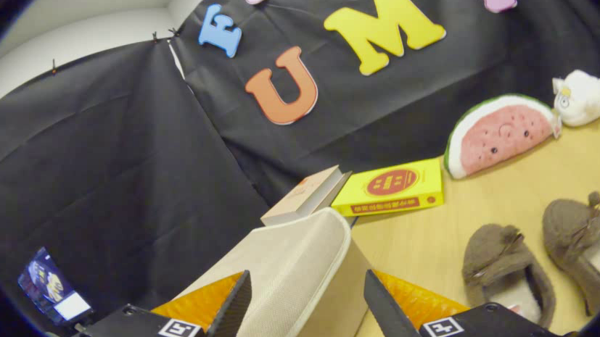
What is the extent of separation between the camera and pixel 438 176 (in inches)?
17.68

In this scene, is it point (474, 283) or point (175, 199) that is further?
point (175, 199)

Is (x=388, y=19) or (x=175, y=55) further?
(x=175, y=55)

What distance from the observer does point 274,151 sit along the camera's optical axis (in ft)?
3.41

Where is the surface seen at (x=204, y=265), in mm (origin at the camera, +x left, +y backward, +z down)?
(435, -906, 499)

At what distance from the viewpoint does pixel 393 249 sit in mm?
373

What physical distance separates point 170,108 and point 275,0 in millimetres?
769

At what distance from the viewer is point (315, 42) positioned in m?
0.76

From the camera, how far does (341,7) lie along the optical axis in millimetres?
638

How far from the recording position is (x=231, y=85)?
1.03m

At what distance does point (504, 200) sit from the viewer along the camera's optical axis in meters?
0.29

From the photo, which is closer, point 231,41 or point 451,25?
point 451,25

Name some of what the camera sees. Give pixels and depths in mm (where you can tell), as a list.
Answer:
- small white plush (580,98)
- tan book (307,193): 628 mm
- wooden table (424,251): 319 mm
- beige fabric storage box (297,295)
- watermelon-slice plush (497,134): 355 mm
- small lit screen (50,284)

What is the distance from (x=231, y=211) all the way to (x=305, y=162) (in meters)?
0.43

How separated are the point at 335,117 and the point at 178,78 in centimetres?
90.8

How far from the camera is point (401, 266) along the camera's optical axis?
12.51 inches

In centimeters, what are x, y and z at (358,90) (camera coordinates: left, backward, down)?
(-20.6, -77.4, -32.1)

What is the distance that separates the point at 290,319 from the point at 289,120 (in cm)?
89.2
